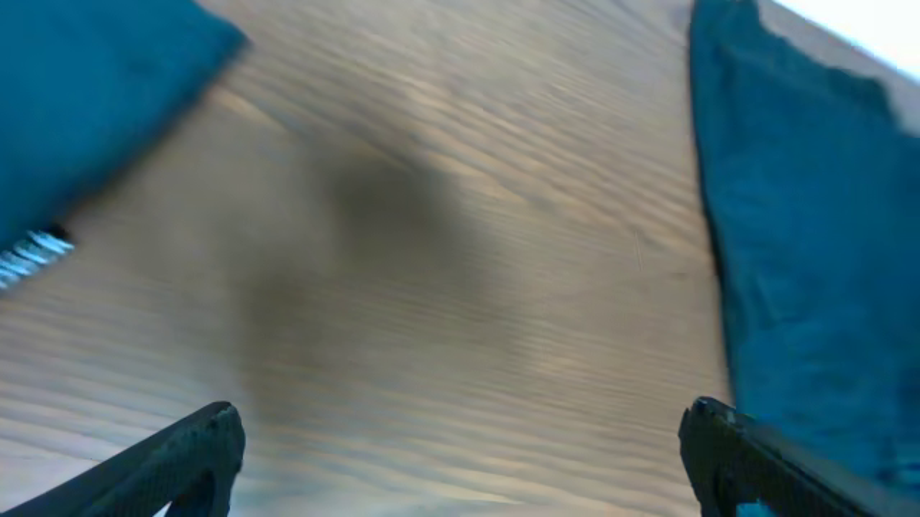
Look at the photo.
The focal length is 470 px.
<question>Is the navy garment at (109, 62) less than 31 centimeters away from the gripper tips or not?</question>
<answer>Yes.</answer>
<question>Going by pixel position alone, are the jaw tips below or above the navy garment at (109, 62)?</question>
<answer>Below.</answer>
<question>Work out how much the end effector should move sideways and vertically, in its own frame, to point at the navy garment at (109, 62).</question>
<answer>Left by 15.0 centimeters, up by 6.1 centimeters.</answer>
